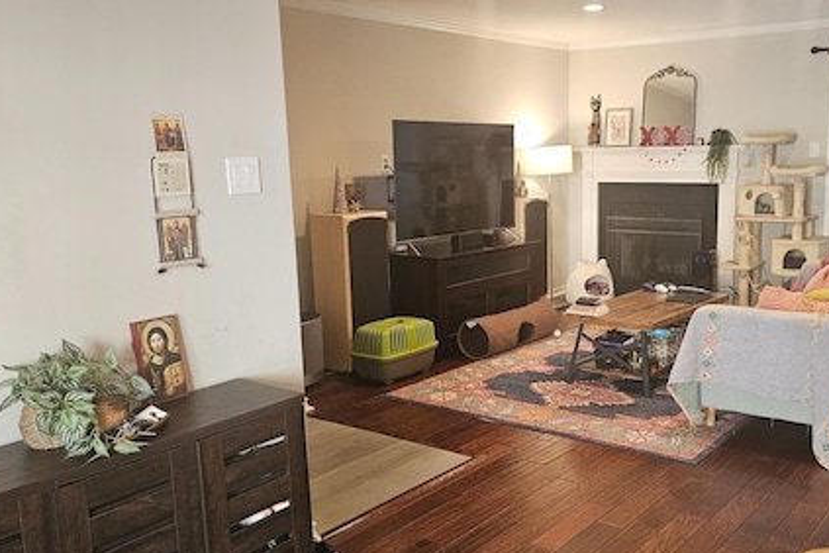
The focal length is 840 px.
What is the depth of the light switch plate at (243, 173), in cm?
263.9
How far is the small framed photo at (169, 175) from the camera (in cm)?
243.9
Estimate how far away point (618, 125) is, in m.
7.63
